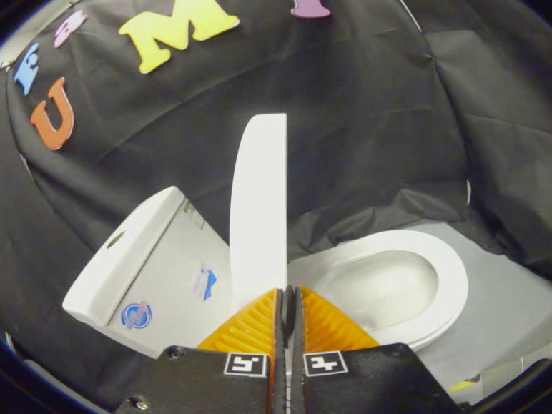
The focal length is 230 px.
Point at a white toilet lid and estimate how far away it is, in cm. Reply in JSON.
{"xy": [258, 203], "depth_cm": 15.0}
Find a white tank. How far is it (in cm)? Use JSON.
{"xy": [140, 275], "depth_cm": 25.9}
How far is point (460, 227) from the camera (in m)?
0.855
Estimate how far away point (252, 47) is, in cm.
63.8
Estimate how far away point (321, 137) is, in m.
0.914
